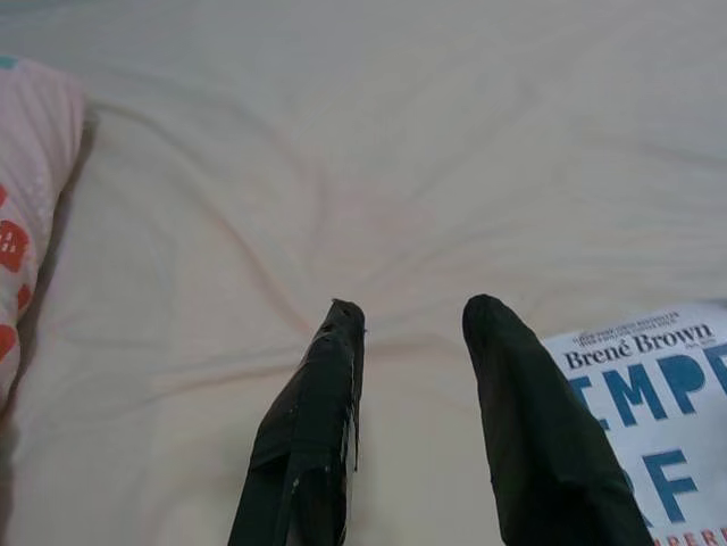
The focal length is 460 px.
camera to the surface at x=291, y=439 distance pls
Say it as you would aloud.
Six centimetres
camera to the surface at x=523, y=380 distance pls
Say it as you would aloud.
Seven centimetres
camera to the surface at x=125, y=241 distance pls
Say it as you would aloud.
Forty-seven centimetres
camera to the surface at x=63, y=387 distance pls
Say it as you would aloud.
Thirty-nine centimetres
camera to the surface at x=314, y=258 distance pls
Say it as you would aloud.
Forty-three centimetres
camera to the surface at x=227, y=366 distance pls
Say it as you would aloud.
Thirty-nine centimetres
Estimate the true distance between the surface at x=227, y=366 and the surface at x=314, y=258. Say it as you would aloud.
Twelve centimetres
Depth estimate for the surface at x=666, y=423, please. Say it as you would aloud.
Thirty-one centimetres
